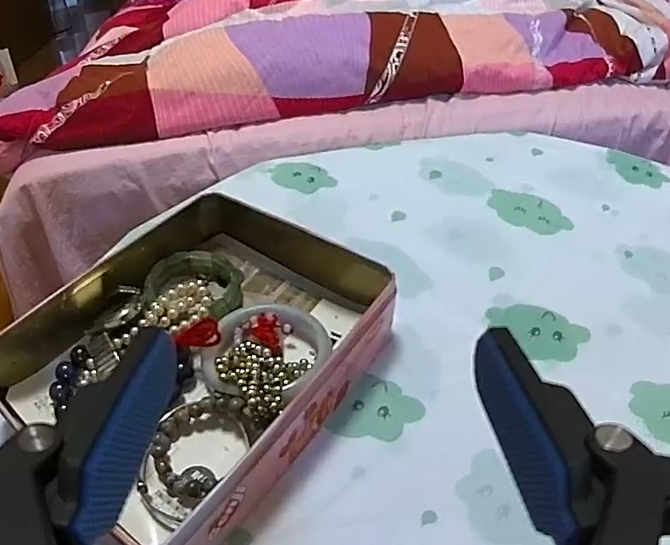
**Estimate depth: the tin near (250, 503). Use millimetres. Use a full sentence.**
The estimated depth of the tin near (250, 503) from the camera is 224 mm.

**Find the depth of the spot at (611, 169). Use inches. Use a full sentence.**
From the lens, the spot at (611, 169) is about 16.2 in away.

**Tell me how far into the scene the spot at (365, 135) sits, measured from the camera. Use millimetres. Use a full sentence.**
The estimated depth of the spot at (365, 135) from the camera is 852 mm.

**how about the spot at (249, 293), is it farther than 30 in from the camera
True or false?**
False.

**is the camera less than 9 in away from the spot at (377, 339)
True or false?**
False.

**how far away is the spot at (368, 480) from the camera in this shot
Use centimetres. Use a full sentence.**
The spot at (368, 480) appears at a camera distance of 24.2 cm.

